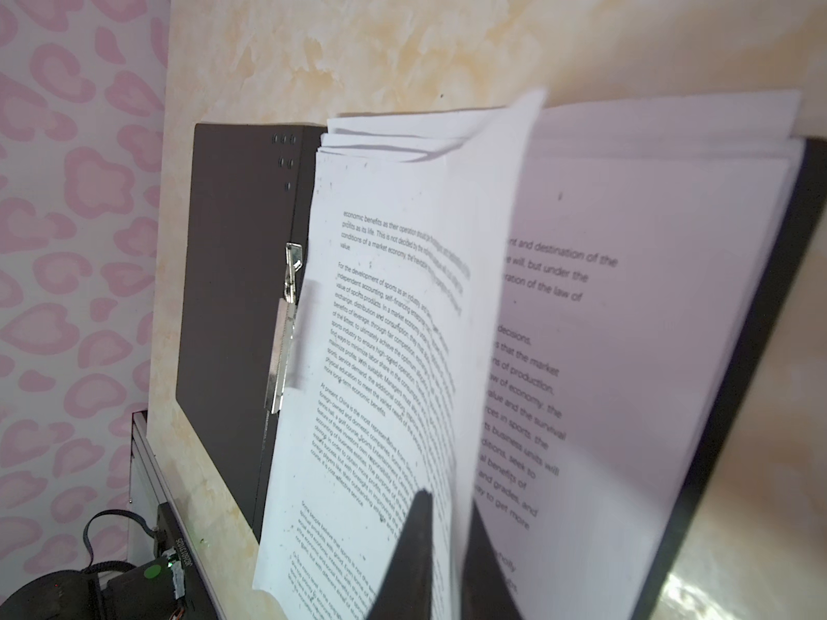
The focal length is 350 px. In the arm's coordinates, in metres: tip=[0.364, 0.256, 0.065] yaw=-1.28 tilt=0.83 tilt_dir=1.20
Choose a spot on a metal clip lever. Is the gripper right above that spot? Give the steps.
Metal clip lever: pixel (293, 250)
Where the gripper would land: (521, 452)
Error right in the image ≈ -0.163 m
Error up in the image ≈ 0.088 m
Image right, in the arm's axes = (cos(yaw), sin(yaw)) = (cos(-1.28), sin(-1.28)) = (0.287, -0.958)
Image up, in the arm's axes = (-sin(yaw), cos(yaw)) = (0.958, 0.287)
Move = error right × image right + error up × image up = -0.163 × (0.287, -0.958) + 0.088 × (0.958, 0.287) = (0.038, 0.181) m
Target = tip + move = (0.364, 0.256) + (0.038, 0.181) = (0.402, 0.437) m
Length of the move = √(0.038² + 0.181²) = 0.185 m
Lined up (within 0.02 m)? 0.185 ≥ 0.02, so no
